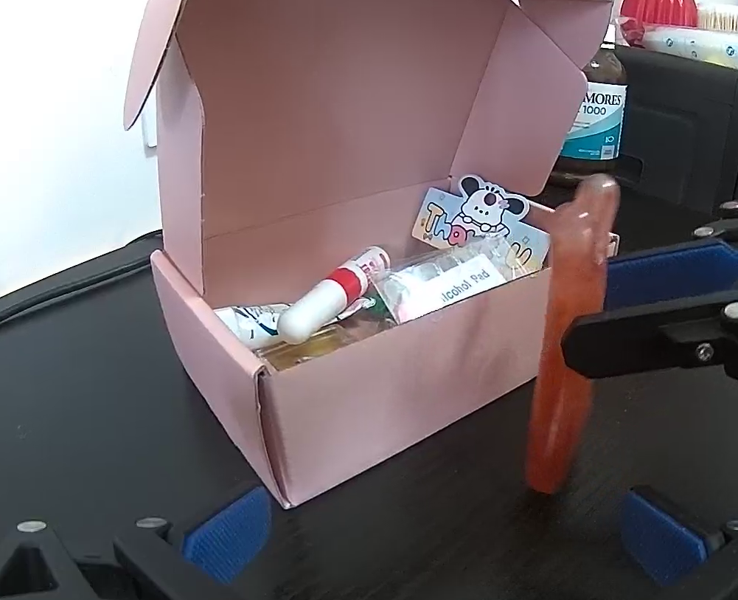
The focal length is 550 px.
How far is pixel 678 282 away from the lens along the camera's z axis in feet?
0.513

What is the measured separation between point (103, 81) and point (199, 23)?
25.9cm

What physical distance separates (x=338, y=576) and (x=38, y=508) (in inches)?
4.88

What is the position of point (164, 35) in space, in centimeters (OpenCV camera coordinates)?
(-5.5, -6.9, 12.5)

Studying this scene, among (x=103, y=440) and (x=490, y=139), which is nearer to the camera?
(x=103, y=440)

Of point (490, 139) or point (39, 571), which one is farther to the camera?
point (490, 139)

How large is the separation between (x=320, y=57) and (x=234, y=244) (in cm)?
9.0

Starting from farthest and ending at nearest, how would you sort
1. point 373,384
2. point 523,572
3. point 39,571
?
point 373,384 → point 523,572 → point 39,571

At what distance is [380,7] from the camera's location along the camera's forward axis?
204mm

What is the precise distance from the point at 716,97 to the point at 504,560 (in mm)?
502

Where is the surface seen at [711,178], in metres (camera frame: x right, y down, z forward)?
(0.341, -0.134, 0.473)

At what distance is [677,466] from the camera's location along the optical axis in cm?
18.0

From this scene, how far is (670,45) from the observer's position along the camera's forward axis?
501 mm

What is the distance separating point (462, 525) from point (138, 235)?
365 mm

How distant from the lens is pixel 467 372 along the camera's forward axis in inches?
8.02

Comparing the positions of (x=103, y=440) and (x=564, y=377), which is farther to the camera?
(x=103, y=440)

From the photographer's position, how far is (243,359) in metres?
0.154

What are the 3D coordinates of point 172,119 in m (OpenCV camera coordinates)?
(-0.065, -0.059, 0.166)

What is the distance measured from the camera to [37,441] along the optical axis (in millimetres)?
211

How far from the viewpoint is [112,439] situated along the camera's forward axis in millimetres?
212

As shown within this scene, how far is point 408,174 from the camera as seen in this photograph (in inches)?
11.37

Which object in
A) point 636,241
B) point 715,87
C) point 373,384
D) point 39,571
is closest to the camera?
point 39,571

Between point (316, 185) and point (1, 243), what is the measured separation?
274 millimetres
